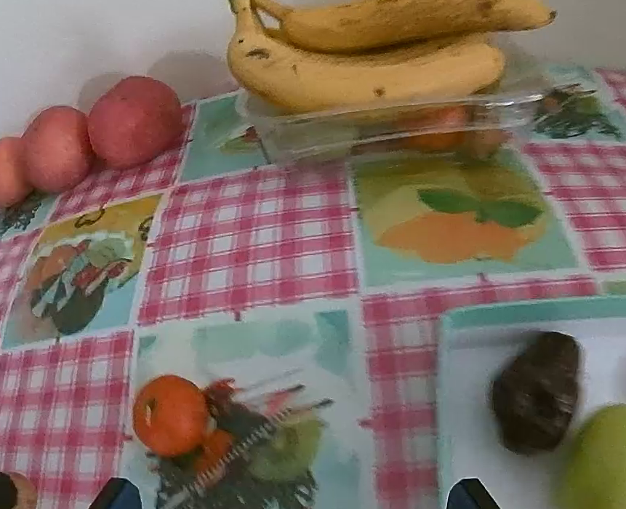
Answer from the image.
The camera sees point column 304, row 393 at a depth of 19 centimeters.
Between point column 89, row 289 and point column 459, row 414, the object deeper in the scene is point column 89, row 289.
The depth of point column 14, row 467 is 19 centimeters.
